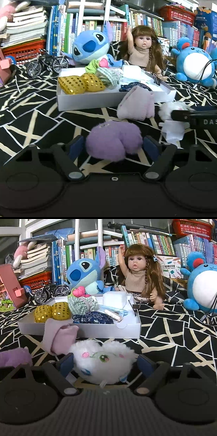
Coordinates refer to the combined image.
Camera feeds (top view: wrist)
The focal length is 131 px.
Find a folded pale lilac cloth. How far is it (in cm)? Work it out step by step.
Location: (136, 105)
Edge pixels: (135, 120), (137, 85)
Apparent size = √((137 − 135)² + (120 − 85)²) = 35 px
True size ≈ 6.2 cm
Distance = focal length × true size ÷ apparent size = 131 × 6.2 ÷ 35 = 23.2 cm
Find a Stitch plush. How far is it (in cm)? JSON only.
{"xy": [90, 46], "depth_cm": 41.6}
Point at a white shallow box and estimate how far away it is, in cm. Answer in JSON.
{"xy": [87, 100], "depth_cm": 26.0}
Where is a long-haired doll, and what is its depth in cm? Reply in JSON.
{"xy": [143, 48], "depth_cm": 48.3}
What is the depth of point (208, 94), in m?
0.446
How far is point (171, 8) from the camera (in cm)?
54.7
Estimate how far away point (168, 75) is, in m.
0.583
